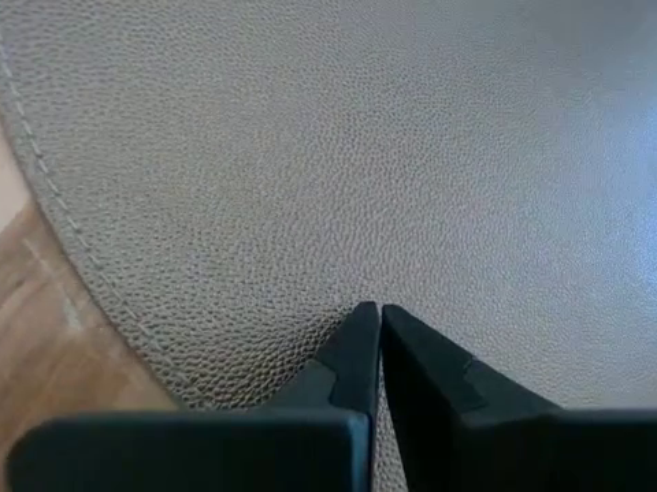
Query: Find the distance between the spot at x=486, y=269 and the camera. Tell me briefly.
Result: In this image, the depth of the spot at x=486, y=269 is roughly 14.0 centimetres.
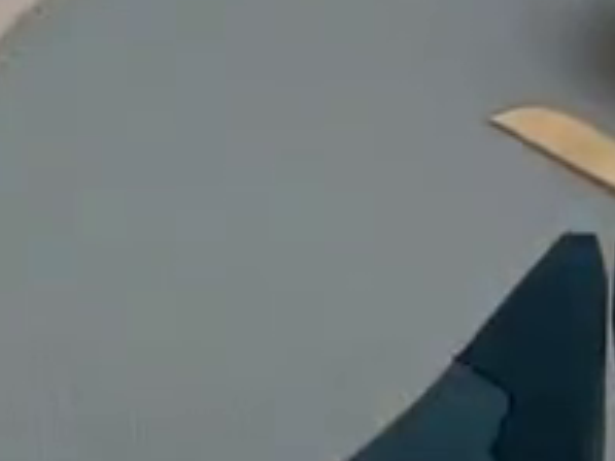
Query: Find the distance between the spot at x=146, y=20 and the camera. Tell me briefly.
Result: In this image, the depth of the spot at x=146, y=20 is roughly 26.1 centimetres.
